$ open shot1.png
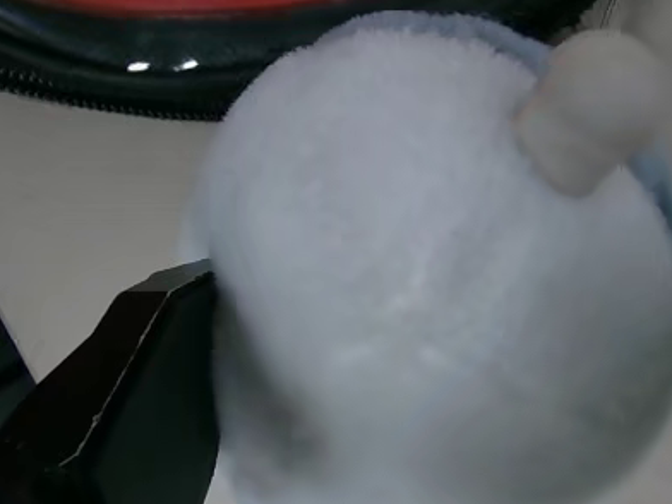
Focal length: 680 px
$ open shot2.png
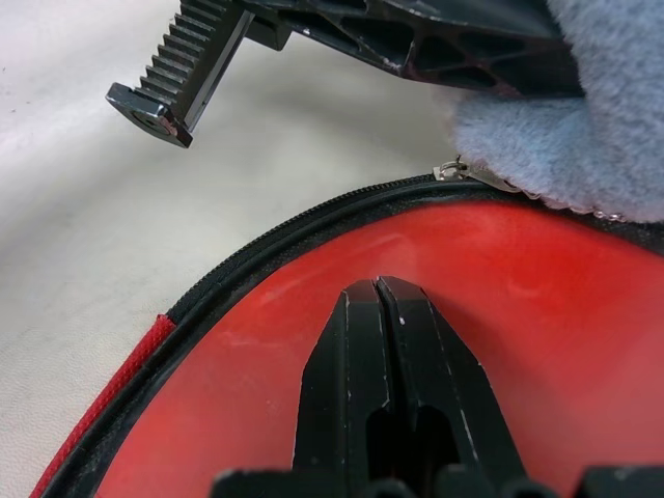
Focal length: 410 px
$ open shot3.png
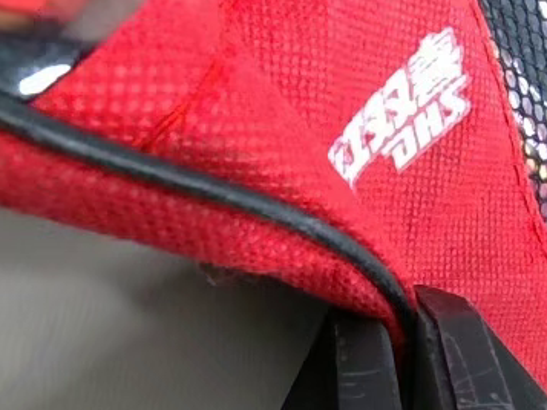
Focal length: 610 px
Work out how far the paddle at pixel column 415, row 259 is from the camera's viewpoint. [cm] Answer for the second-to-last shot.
In camera coordinates, the paddle at pixel column 415, row 259 has a depth of 11.0 cm.
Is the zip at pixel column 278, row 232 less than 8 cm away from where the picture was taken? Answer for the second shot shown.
nope
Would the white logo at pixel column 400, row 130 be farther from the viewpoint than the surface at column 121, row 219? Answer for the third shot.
yep
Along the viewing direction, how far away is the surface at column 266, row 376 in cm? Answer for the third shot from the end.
The surface at column 266, row 376 lies at roughly 8.4 cm from the camera.
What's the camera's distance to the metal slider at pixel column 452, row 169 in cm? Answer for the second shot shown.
Looking through the camera, the metal slider at pixel column 452, row 169 is about 12.0 cm away.
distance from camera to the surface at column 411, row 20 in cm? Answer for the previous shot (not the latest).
The camera sees the surface at column 411, row 20 at a depth of 7.4 cm.
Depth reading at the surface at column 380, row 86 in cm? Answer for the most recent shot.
The camera is separated from the surface at column 380, row 86 by 9.9 cm.
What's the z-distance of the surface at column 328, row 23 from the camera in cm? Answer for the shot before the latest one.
The surface at column 328, row 23 has a depth from the camera of 9.1 cm.
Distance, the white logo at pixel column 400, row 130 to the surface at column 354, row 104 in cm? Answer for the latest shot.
A straight line from the white logo at pixel column 400, row 130 to the surface at column 354, row 104 would be 1.2 cm long.
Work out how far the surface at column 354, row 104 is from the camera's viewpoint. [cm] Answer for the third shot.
The camera is separated from the surface at column 354, row 104 by 9.5 cm.
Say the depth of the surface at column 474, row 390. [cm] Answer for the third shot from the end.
The depth of the surface at column 474, row 390 is 7.4 cm.
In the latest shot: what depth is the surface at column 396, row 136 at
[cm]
The depth of the surface at column 396, row 136 is 10.2 cm.
